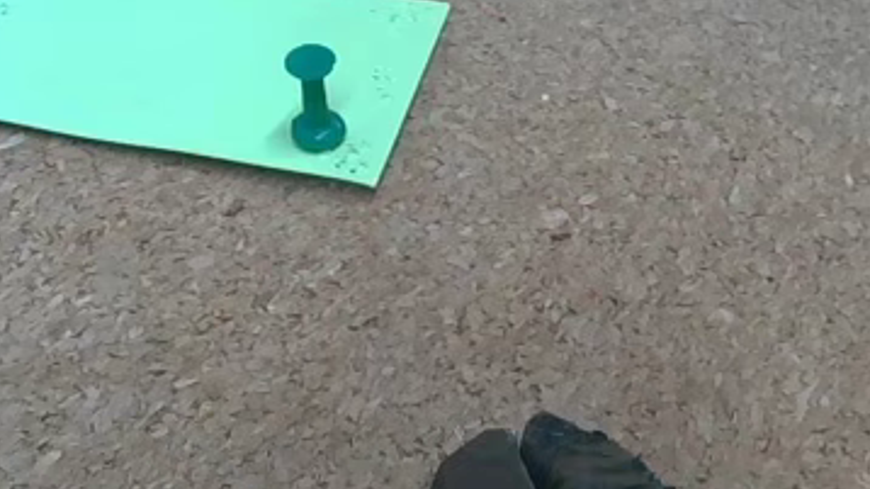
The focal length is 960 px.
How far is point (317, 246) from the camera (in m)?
0.126
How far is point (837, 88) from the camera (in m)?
0.160
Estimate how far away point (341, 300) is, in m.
0.120
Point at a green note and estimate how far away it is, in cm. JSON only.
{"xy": [83, 45], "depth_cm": 15.1}
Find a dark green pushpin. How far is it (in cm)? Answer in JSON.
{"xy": [319, 127], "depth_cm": 13.5}
